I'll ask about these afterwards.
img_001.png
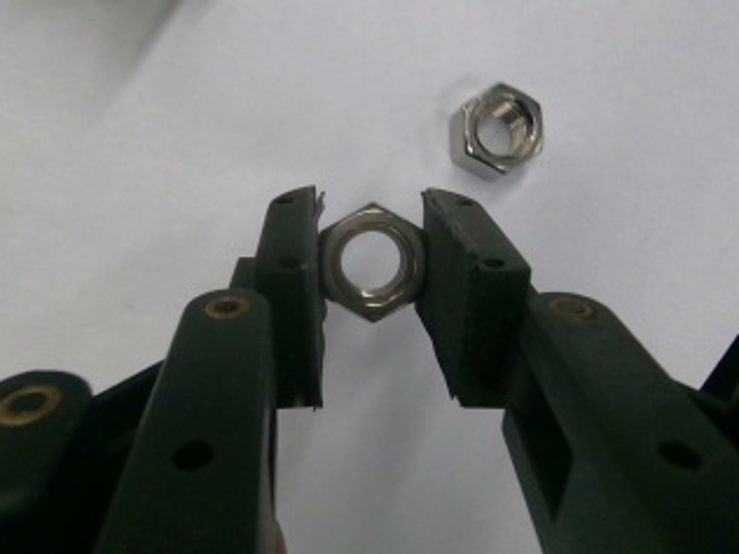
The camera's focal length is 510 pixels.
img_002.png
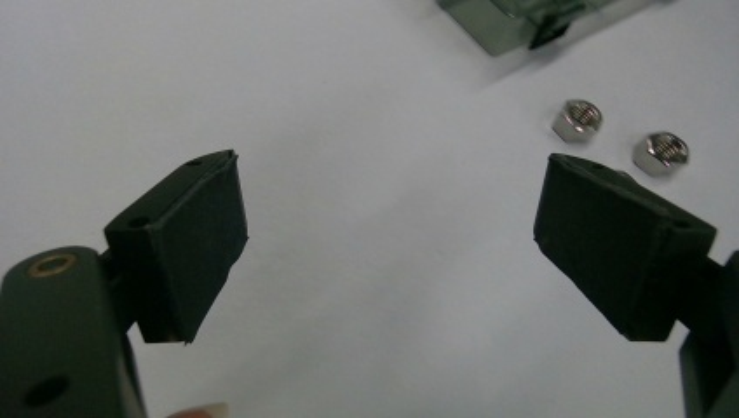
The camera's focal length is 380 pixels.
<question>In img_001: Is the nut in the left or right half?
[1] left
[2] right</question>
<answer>[2]</answer>
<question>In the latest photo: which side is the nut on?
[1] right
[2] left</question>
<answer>[1]</answer>
